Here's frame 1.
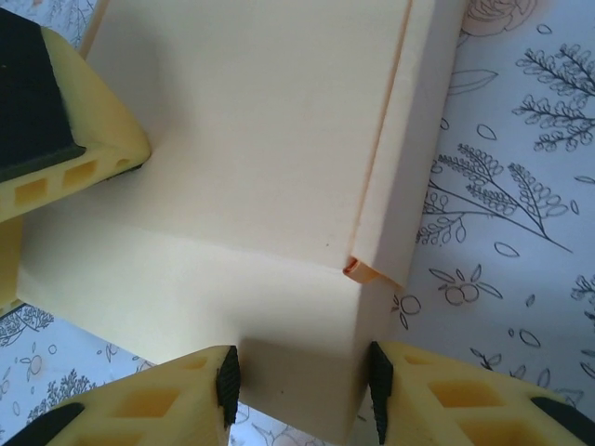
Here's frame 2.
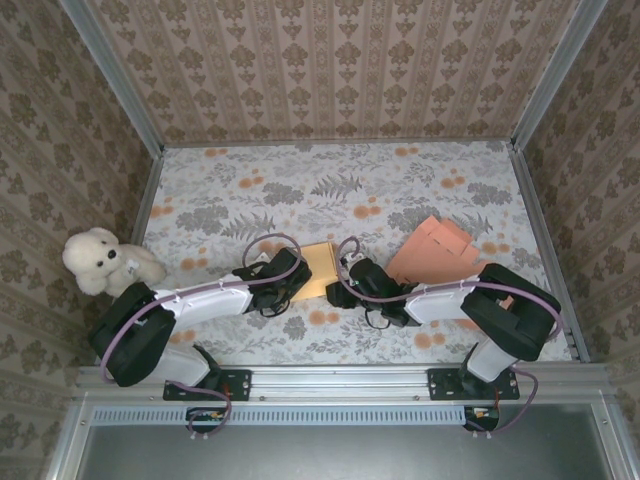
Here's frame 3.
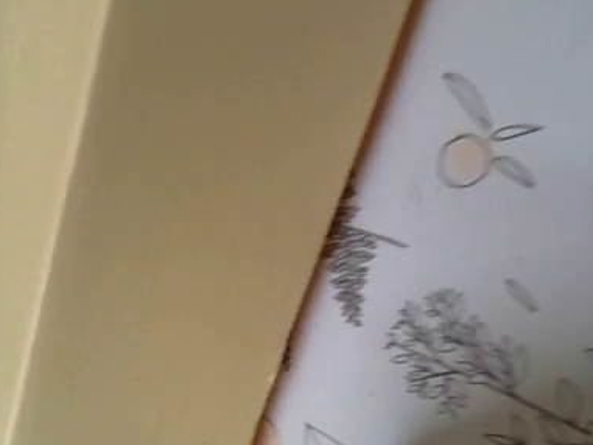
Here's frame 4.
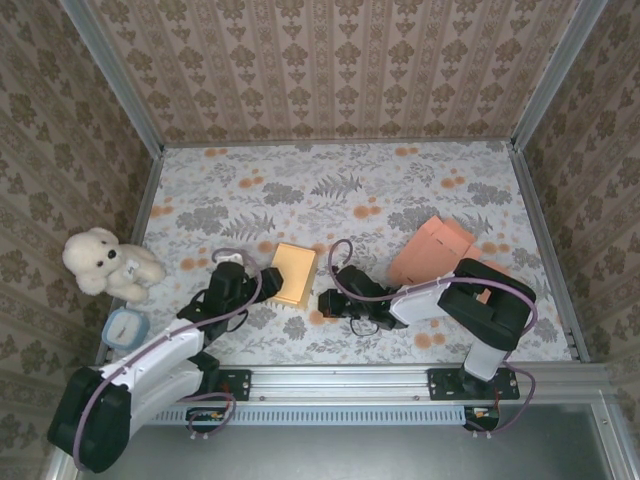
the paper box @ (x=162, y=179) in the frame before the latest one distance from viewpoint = 8.5cm
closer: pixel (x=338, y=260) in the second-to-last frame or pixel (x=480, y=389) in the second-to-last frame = Pixel (x=480, y=389) in the second-to-last frame
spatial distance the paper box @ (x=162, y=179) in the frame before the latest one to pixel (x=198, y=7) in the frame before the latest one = 2.2cm
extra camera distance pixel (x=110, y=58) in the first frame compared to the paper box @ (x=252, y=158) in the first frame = 4.6cm
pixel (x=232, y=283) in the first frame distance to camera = 9.9cm
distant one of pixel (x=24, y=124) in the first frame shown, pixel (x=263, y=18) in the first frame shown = Pixel (x=263, y=18) in the first frame shown
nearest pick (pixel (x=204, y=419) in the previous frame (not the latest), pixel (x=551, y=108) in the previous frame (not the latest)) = Pixel (x=551, y=108) in the previous frame (not the latest)
